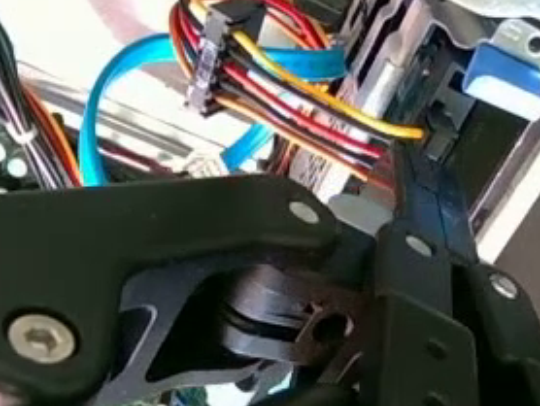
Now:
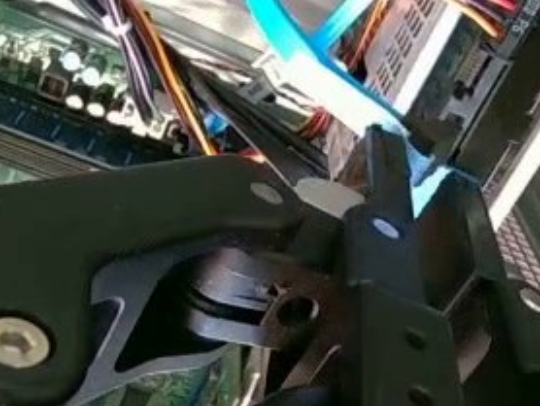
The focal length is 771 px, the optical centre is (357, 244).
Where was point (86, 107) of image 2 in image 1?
hidden
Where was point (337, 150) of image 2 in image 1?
hidden
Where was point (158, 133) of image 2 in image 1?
hidden
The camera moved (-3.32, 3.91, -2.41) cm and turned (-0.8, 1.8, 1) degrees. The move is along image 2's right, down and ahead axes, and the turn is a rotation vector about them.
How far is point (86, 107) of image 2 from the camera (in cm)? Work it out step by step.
In image 1: hidden, so can't triangulate
Estimated depth ≈ 33.5 cm
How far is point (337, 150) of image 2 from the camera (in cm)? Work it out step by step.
In image 1: hidden, so can't triangulate
Estimated depth ≈ 28.0 cm
